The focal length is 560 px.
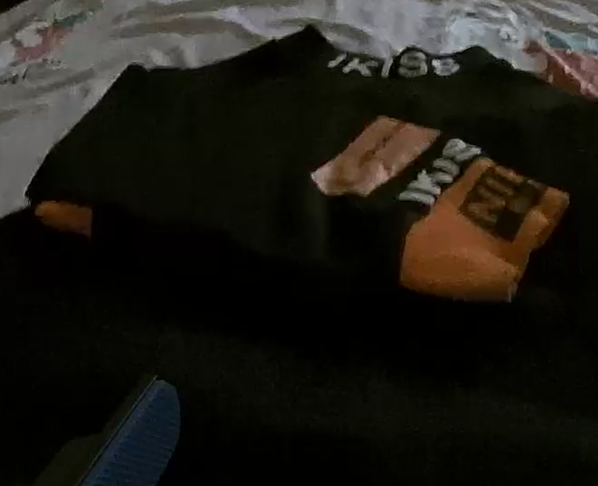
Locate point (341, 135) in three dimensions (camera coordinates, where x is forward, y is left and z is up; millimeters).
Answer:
(318, -24, 63)

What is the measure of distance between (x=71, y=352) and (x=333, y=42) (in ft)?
1.039

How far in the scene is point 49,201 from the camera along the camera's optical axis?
0.319 m

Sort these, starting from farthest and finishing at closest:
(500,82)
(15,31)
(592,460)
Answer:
(15,31) > (500,82) > (592,460)

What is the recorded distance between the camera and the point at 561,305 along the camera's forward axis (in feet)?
0.685

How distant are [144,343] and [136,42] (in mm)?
386

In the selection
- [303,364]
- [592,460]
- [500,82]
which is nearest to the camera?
[592,460]

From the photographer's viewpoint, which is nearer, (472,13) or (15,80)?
(472,13)

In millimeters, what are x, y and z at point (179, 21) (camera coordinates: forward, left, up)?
(521, 127, 220)

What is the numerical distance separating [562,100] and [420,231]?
0.160 m

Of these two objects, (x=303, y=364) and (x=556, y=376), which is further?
(x=303, y=364)

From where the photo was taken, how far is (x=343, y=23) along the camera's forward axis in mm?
444

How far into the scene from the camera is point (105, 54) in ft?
1.674

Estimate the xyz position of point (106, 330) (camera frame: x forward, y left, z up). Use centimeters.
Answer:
(24.2, 8.9, -3.9)

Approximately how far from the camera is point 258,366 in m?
0.215

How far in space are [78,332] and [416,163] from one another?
7.46 inches

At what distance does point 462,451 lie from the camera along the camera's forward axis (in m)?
0.169

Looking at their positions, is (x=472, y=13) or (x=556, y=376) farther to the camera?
(x=472, y=13)

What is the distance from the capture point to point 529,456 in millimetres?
162

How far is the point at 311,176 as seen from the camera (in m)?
0.292

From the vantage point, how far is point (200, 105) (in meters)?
0.387

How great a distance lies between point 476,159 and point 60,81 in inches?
16.20

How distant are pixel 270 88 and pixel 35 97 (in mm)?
264
